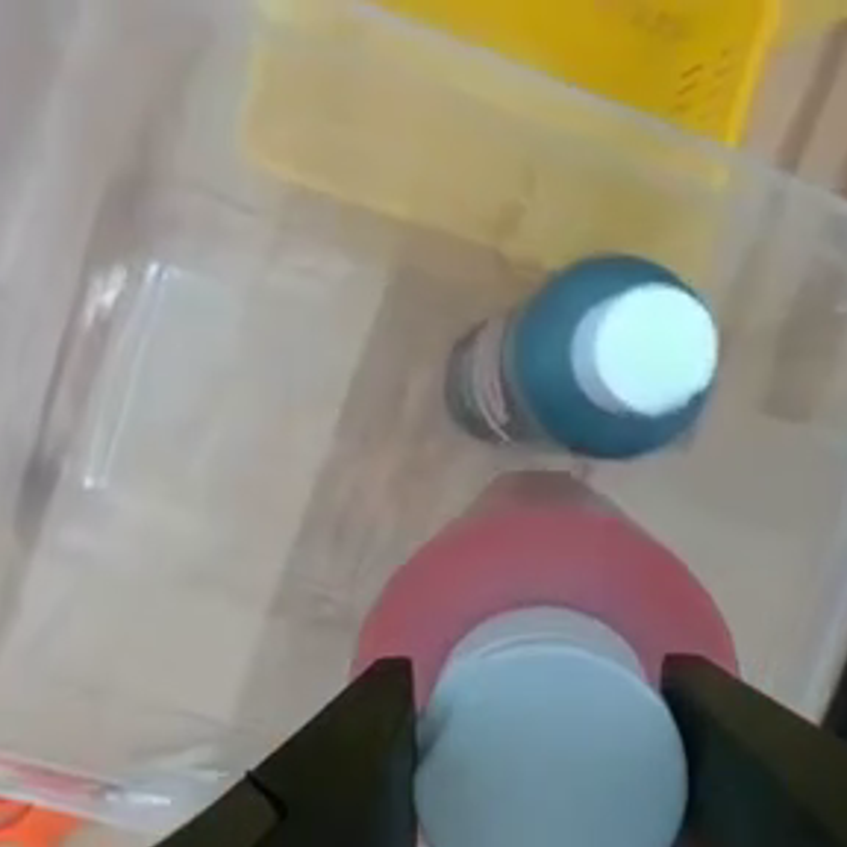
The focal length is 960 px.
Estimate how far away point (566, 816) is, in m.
0.09
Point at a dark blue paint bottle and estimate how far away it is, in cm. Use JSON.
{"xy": [598, 351], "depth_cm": 20.3}
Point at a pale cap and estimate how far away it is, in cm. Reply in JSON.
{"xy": [539, 772], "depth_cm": 9.3}
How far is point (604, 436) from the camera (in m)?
0.21
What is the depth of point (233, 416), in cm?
35.4
